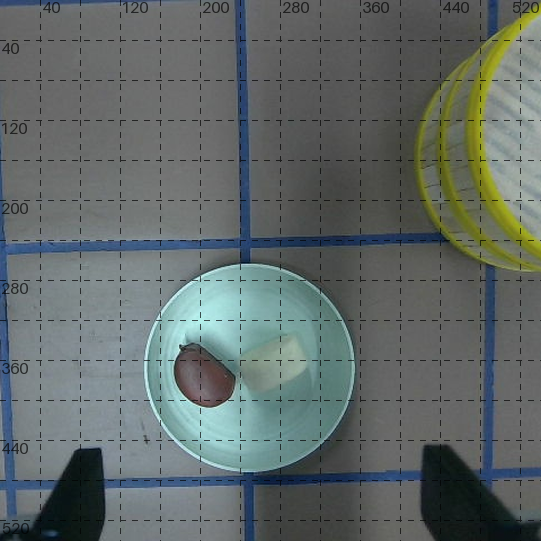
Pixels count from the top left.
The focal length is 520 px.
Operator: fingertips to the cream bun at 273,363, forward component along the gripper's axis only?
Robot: The forward offset of the cream bun at 273,363 from the gripper's fingertips along the approach axis is 0.315 metres.
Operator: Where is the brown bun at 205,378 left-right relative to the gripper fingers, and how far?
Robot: Taken left-right from the claw, the brown bun at 205,378 is located 0.024 metres left.
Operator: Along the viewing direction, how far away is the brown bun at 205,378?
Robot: Along the camera's viewing axis, the brown bun at 205,378 is 0.480 metres out.
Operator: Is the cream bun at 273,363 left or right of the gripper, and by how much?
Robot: Relative to the jaws, the side-to-side position of the cream bun at 273,363 is 0.038 metres right.
